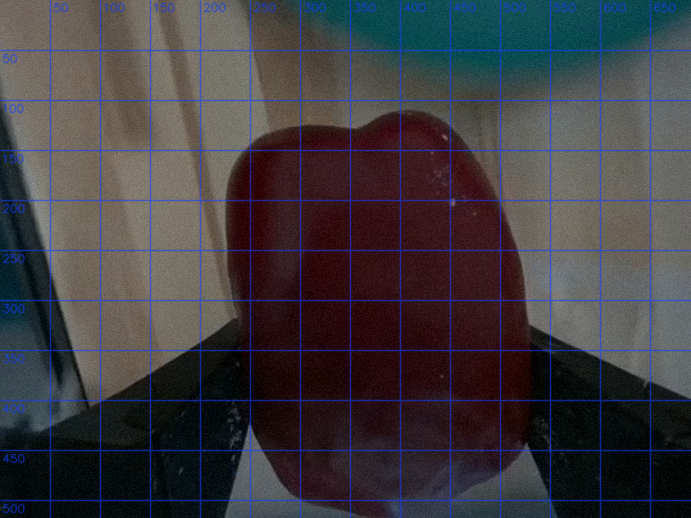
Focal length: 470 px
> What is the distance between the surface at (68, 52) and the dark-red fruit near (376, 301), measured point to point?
9.2 inches.
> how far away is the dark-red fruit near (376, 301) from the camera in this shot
3.2 inches.
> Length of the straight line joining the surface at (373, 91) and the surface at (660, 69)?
5.0 inches.
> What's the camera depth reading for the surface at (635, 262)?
8.7 inches.
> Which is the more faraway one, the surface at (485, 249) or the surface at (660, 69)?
The surface at (660, 69).
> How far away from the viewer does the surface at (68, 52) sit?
9.0 inches.
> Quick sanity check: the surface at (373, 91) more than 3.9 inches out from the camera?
Yes.
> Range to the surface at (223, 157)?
9.1 inches.
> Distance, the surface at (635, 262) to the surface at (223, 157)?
8.0 inches.
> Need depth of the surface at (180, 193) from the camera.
9.3 inches.
